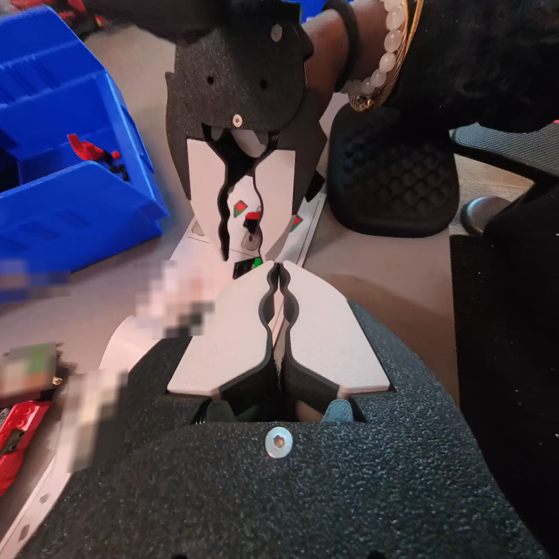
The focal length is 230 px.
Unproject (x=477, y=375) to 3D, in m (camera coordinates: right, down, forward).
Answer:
(0.148, 0.072, 0.175)

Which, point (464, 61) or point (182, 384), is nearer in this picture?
point (182, 384)

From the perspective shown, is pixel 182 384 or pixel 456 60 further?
pixel 456 60

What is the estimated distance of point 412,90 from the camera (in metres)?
0.188

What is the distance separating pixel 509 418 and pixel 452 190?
19.0 centimetres

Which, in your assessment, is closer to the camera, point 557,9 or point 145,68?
point 557,9

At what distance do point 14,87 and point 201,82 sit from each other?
0.886 ft

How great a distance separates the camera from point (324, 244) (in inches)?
9.10

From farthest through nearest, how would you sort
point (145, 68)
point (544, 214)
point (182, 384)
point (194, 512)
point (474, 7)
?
point (145, 68) > point (544, 214) > point (474, 7) > point (182, 384) > point (194, 512)

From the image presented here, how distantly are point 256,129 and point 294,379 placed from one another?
0.137 meters

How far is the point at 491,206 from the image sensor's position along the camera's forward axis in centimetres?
97.5

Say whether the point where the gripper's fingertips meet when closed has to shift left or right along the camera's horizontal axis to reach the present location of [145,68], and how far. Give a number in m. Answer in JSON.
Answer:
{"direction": "left", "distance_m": 0.204}

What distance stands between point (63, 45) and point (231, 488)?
15.42 inches

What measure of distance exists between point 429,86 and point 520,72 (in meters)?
0.070

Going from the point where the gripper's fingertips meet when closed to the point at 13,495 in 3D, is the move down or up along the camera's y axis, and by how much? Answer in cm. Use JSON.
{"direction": "down", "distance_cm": 16.4}

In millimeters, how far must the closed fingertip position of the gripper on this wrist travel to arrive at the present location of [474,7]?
221

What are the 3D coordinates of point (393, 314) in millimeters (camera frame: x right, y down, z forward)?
(98, 30, 202)

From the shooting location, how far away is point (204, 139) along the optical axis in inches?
5.85

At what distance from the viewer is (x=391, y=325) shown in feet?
0.652

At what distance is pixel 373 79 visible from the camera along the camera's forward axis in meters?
0.176

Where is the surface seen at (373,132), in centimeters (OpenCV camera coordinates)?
(10.2, -16.0, 25.5)

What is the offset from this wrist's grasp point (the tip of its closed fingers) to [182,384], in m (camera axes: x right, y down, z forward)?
(-0.027, 0.038, -0.079)

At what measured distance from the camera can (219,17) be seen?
6.2cm

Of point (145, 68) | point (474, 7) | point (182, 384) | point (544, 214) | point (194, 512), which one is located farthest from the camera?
point (145, 68)

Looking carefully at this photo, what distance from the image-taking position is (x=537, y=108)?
0.206 meters

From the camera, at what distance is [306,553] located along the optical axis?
0.121ft

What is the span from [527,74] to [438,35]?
88 millimetres
